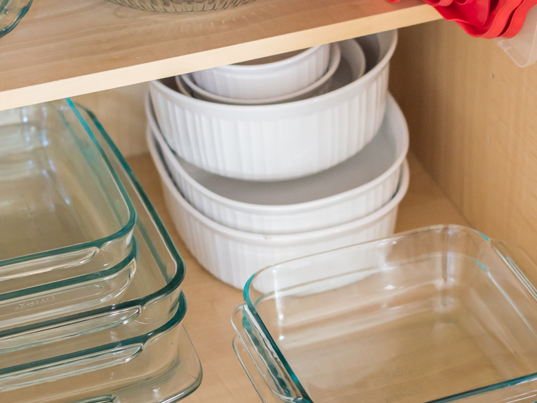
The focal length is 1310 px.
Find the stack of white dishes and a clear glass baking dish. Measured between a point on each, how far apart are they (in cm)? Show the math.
Stack of white dishes: at (280, 154), depth ≈ 113.2 cm
Clear glass baking dish: at (402, 335), depth ≈ 115.5 cm
Offset in the image plane ≈ 19.2 cm
Depth offset = 115.5 − 113.2 = 2.3 cm
Straight-line distance = √(offset in the image plane² + depth offset²) = √(19.2² + 2.3²) = 19.3 cm
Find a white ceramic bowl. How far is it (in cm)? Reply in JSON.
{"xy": [263, 247], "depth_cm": 117.2}
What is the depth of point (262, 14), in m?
0.995
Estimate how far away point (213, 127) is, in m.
1.112
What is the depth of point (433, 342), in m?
1.147
